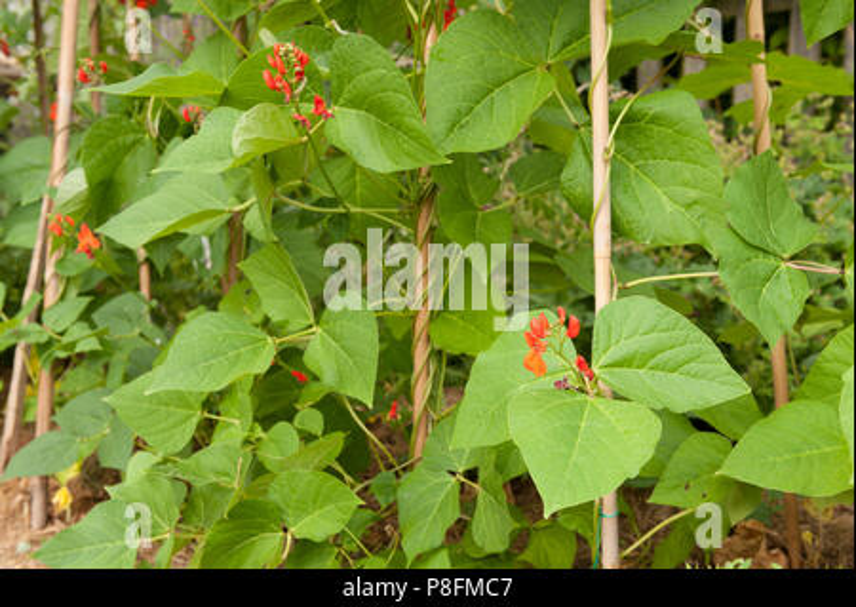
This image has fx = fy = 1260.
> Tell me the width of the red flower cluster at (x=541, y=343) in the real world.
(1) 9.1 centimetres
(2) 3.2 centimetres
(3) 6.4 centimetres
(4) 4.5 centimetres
(4)
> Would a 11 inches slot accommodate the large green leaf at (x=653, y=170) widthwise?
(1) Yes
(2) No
(1)
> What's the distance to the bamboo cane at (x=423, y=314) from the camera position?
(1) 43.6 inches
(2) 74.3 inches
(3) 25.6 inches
(1)
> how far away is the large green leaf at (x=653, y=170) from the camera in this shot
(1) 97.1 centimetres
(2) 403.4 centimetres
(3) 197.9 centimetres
(1)
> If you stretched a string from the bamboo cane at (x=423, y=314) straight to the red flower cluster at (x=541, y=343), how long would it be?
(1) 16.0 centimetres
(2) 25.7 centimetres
(2)
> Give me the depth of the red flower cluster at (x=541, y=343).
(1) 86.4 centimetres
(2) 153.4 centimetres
(1)
